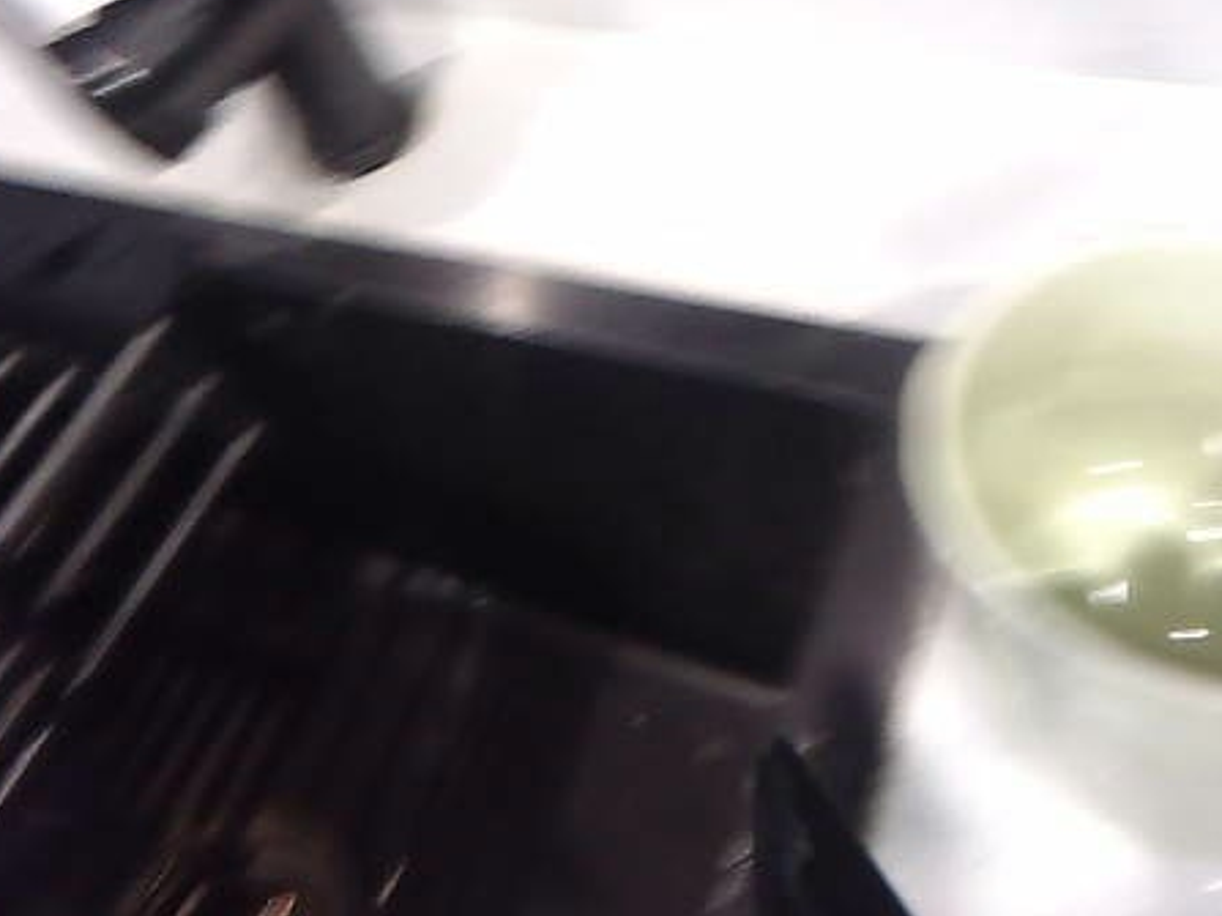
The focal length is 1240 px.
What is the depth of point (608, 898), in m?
0.273
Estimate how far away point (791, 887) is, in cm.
8.2
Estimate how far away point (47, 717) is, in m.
0.397
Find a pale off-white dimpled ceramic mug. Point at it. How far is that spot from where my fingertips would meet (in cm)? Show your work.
Where the fingertips would meet: pixel (517, 786), depth ≈ 9.6 cm
Pale off-white dimpled ceramic mug: pixel (1215, 764), depth ≈ 20.1 cm
Forward = object depth − fingertip depth = 20.1 − 9.6 = 10.5 cm
Right of the fingertips ≈ 10.2 cm
Down from the fingertips ≈ 3.7 cm
Distance = √(forward² + right² + down²) = √(10.5² + 10.2² + 3.7²) = 15.1 cm
